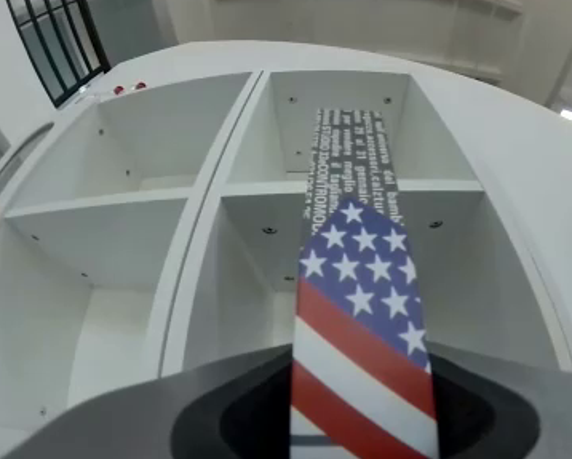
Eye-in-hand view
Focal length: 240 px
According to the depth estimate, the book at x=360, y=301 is 0.09 m from the camera.
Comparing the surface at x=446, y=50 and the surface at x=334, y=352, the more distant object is the surface at x=446, y=50.
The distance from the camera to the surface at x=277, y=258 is 0.31 m.
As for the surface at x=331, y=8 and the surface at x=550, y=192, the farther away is the surface at x=331, y=8.
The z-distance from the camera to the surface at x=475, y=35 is 2.74 m.
